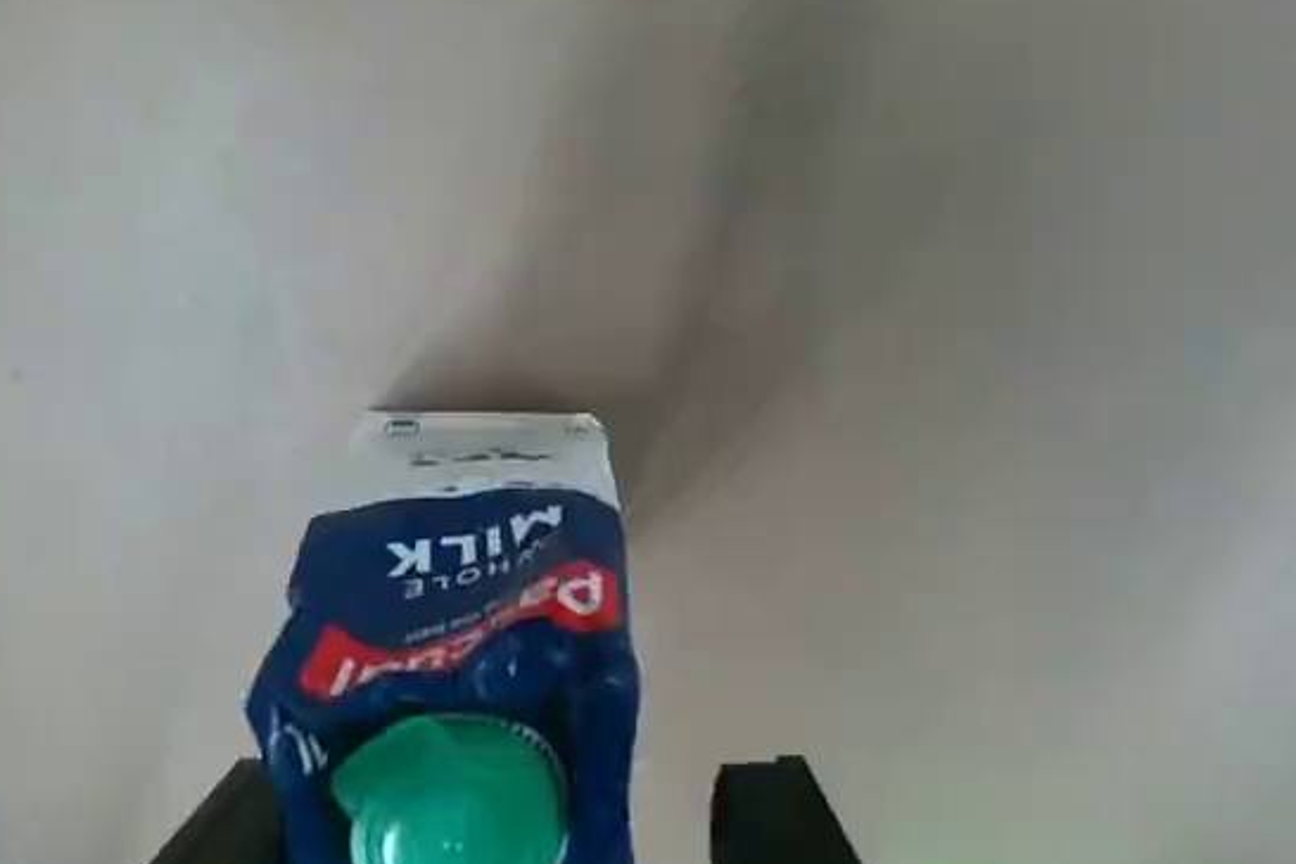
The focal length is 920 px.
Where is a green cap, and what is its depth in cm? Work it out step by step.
Position in the image: (452, 798)
Endpoints: (352, 828), (563, 828)
Apparent size = 563 - 352 = 211 px
Real size ≈ 3.0 cm
Depth = focal length * real size / apparent size = 920 * 3.0 / 211 = 13.1 cm
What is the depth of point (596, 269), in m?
0.293
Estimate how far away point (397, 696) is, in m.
0.135
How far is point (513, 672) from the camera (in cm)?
13.7
